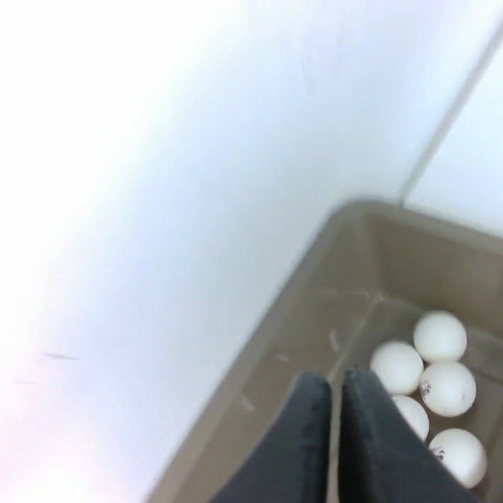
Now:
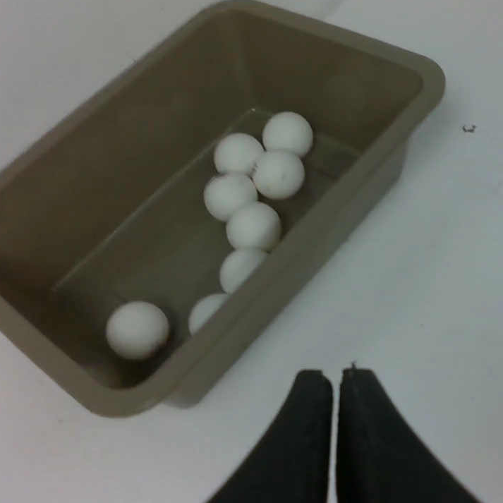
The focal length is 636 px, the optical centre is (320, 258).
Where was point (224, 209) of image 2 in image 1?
hidden
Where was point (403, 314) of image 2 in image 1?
out of view
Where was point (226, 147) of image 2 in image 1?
[380, 356]
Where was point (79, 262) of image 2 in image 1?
out of view
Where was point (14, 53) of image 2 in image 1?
[197, 336]
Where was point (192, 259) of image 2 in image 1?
hidden
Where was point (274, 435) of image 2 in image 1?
on the gripper
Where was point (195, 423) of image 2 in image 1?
out of view
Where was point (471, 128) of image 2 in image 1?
out of view
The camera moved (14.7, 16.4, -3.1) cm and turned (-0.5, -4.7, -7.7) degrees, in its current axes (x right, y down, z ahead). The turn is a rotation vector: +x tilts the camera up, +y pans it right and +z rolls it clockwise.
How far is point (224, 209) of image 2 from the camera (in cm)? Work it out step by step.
Same point in image 1: hidden, so can't triangulate
Estimated depth ≈ 48.2 cm
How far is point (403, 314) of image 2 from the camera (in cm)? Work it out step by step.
Same point in image 1: out of view, so can't triangulate
Estimated depth ≈ 43.3 cm
